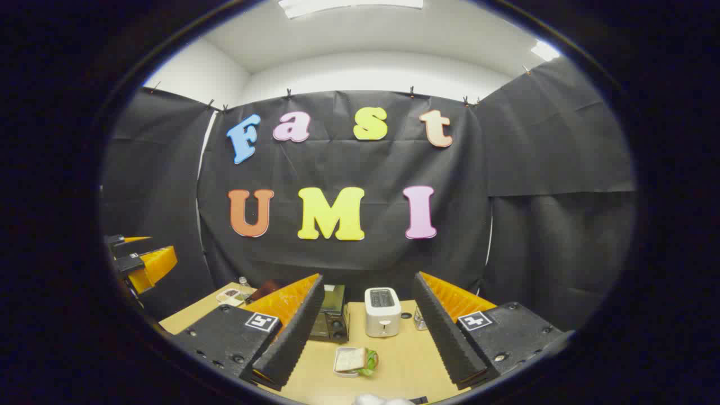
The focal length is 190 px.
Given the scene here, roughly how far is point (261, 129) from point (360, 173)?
2.330 feet

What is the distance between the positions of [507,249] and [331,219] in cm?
96.9

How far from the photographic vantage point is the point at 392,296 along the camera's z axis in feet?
2.029

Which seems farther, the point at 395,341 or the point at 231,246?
the point at 231,246

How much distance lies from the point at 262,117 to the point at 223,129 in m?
0.280

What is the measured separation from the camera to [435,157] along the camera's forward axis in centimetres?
90.7

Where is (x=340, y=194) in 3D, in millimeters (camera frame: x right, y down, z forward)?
(-111, -69, 909)

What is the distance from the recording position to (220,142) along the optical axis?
77.8 centimetres

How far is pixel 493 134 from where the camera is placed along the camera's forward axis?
790 mm

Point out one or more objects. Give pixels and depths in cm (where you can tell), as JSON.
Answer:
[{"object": "smooth wooden tabletop", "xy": [405, 365]}, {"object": "boxy white toaster", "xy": [382, 311], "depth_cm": 50.2}, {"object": "food", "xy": [356, 360]}]

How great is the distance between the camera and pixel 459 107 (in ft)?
3.021

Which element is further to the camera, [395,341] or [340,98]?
[340,98]

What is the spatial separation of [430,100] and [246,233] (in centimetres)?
147.5

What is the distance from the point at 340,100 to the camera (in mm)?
922

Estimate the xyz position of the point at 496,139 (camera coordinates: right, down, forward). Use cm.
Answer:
(79.5, -44.9, 77.1)

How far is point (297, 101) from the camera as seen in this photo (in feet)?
3.003

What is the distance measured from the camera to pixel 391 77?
0.961 meters
